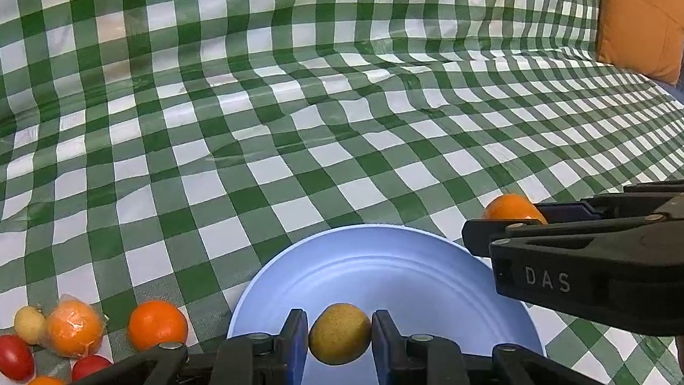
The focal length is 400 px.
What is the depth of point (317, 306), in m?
0.26
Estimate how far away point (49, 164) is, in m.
0.32
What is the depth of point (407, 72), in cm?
48.4
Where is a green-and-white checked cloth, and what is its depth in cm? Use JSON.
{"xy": [180, 70], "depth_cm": 43.4}
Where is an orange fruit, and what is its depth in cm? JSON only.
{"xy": [157, 320], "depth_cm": 21.7}
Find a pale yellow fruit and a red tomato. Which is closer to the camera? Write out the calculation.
Pale yellow fruit: pixel (339, 337), depth ~ 13.7 cm
Red tomato: pixel (10, 355), depth ~ 17.7 cm
Comparison: 13.7 < 17.7
Closer: pale yellow fruit
